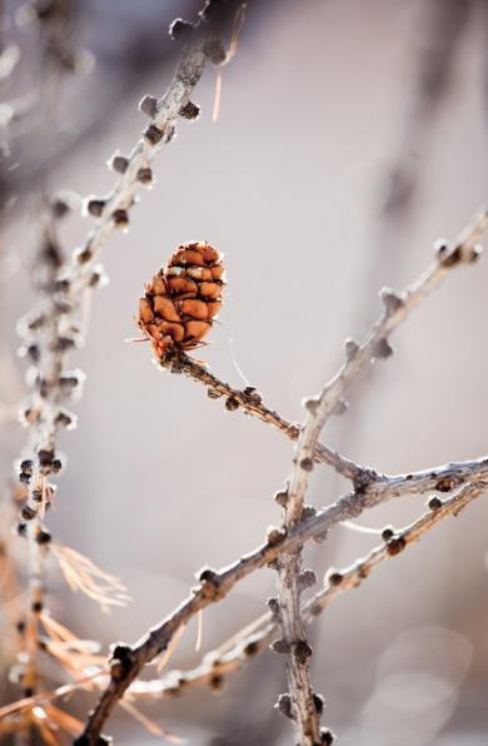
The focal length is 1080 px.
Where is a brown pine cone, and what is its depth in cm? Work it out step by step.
Location: (183, 299)
Opposite edges: (157, 354), (208, 244)
Apparent size = sqrt((208 - 157)^2 + (354 - 244)^2) = 121 px
True size ≈ 2.9 cm
Depth = focal length * true size / apparent size = 1080 * 2.9 / 121 = 25.9 cm
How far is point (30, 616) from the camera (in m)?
0.27
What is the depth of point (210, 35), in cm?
23.8
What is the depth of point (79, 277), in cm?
24.1
